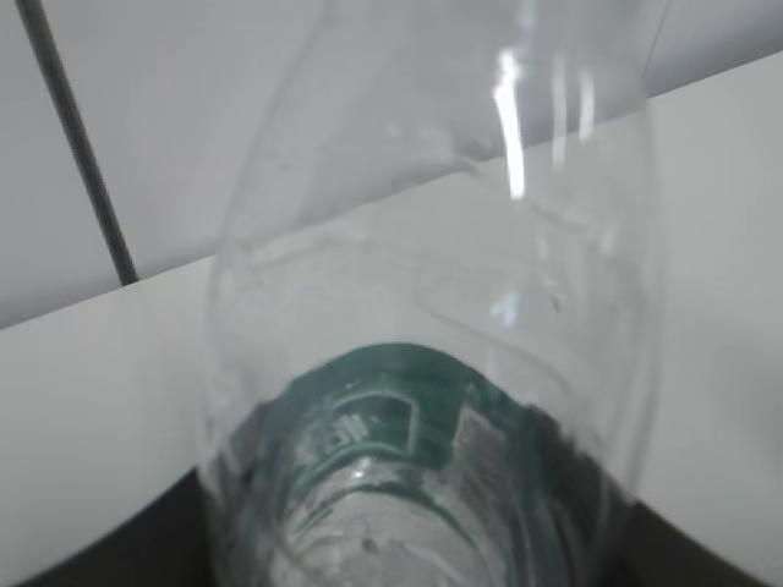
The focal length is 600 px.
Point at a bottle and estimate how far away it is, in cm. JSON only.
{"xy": [436, 281], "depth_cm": 31.3}
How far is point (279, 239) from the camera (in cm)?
32.7
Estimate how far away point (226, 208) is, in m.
0.324
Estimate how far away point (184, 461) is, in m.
0.240
